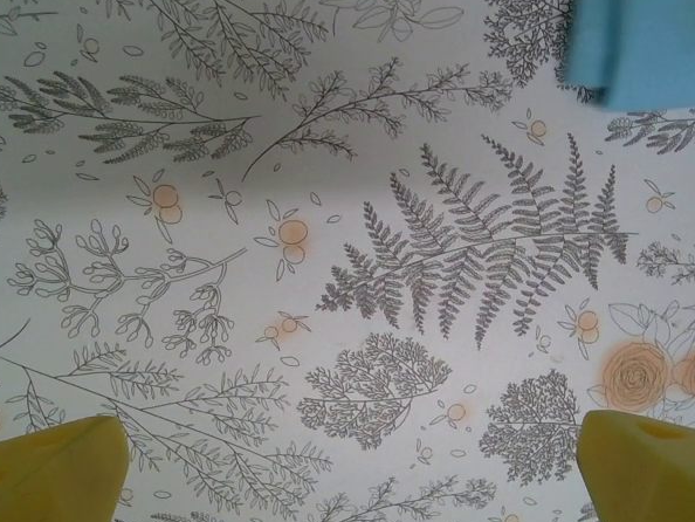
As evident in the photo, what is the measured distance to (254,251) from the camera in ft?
0.678

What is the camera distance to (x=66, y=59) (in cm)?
18.8

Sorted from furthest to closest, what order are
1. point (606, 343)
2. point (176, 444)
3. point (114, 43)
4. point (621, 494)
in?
point (606, 343), point (176, 444), point (114, 43), point (621, 494)

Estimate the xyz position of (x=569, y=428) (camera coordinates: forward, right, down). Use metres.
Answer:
(0.238, 0.117, 0.088)

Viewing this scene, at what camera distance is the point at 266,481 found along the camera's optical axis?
0.221m

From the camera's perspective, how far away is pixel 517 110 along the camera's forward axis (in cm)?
21.4

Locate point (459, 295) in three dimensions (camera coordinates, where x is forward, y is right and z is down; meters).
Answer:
(0.221, 0.054, 0.017)

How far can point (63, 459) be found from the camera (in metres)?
0.074

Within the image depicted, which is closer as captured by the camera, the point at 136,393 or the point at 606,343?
the point at 136,393

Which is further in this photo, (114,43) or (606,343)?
(606,343)

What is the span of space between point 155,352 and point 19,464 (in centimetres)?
14.2

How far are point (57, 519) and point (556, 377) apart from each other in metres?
0.224

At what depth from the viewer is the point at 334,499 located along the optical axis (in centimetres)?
22.6

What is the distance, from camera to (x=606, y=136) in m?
0.220

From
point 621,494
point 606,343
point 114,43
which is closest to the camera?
point 621,494

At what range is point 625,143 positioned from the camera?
222 mm

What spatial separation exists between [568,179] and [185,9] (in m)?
0.190

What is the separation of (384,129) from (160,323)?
13.4 centimetres

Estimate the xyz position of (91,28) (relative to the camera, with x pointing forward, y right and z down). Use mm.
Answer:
(188, -106, -96)

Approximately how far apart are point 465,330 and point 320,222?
0.290 ft

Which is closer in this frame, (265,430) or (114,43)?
(114,43)

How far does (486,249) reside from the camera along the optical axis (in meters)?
0.220

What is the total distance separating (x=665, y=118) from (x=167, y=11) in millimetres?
236
